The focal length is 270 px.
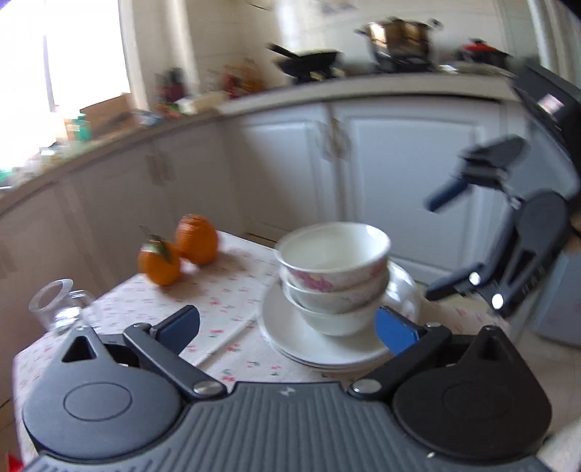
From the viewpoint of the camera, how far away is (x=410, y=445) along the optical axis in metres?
0.036

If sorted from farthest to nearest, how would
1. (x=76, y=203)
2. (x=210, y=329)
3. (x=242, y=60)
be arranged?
(x=242, y=60) → (x=76, y=203) → (x=210, y=329)

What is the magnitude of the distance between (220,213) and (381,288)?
1235 millimetres

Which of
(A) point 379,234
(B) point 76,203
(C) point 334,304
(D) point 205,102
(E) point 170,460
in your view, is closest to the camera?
(E) point 170,460

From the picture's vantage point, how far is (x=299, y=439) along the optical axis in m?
0.040

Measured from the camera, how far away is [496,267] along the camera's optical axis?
0.131m

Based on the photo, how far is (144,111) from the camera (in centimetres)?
130.9

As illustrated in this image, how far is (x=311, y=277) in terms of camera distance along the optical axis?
0.223 meters

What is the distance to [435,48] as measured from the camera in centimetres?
79.3

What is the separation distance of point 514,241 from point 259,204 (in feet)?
4.219

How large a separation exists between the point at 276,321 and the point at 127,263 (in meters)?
1.030

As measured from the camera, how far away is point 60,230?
0.783 meters

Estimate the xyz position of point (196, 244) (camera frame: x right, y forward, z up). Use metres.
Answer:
(-0.161, 0.458, 0.000)

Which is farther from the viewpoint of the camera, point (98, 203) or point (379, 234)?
point (98, 203)

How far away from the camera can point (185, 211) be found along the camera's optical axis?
1220 millimetres

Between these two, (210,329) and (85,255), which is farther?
(85,255)

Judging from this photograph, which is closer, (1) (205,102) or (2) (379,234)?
(2) (379,234)

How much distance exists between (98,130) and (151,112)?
1.212ft

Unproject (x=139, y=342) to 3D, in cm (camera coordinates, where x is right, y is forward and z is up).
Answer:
(-5.2, 8.1, -3.5)

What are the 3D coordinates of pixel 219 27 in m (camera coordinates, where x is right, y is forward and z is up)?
(-0.432, 1.257, 1.363)

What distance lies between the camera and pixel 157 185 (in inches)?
42.49

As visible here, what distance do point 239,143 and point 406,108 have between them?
807 millimetres

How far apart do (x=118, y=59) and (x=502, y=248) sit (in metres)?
1.946
